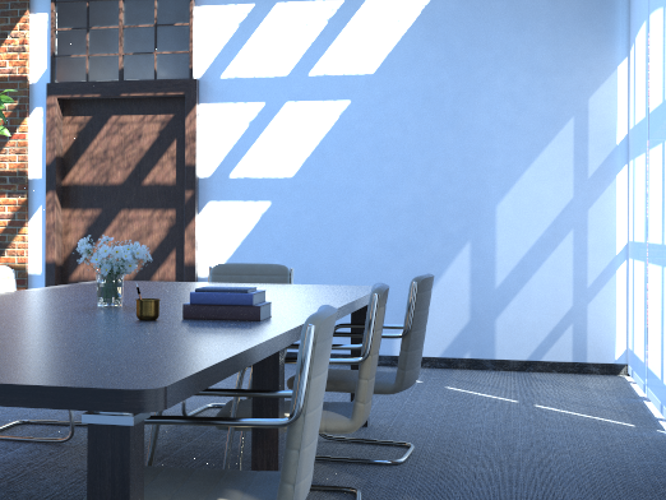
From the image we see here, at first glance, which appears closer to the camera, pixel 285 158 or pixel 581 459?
pixel 581 459

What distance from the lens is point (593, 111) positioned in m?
9.27

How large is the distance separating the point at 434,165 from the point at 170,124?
2.33m

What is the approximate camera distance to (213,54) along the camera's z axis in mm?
9729

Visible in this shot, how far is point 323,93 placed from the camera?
31.5 ft

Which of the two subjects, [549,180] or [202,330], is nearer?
[202,330]

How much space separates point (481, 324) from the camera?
9436mm

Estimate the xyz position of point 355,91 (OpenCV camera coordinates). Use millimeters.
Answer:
(183, -1336, 9553)

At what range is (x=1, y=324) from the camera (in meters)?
3.82

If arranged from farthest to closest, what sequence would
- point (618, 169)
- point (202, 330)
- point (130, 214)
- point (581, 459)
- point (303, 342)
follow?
point (130, 214)
point (618, 169)
point (581, 459)
point (202, 330)
point (303, 342)

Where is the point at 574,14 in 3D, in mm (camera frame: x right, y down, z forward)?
(1919, -1886, 9274)

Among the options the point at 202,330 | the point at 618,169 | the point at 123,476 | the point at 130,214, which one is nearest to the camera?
the point at 123,476

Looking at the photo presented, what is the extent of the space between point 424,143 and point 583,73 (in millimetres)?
1363

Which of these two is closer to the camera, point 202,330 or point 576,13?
point 202,330

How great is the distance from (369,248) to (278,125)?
130 cm

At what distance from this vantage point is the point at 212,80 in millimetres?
9741

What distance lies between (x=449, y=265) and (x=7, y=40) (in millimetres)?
4421

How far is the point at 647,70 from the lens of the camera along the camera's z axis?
26.0 feet

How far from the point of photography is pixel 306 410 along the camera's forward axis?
3.04 meters

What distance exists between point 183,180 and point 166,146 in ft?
1.12

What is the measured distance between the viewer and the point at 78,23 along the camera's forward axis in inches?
388

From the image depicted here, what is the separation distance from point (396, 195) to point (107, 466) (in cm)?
719

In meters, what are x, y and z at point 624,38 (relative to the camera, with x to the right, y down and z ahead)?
(2.29, -1.67, 9.22)
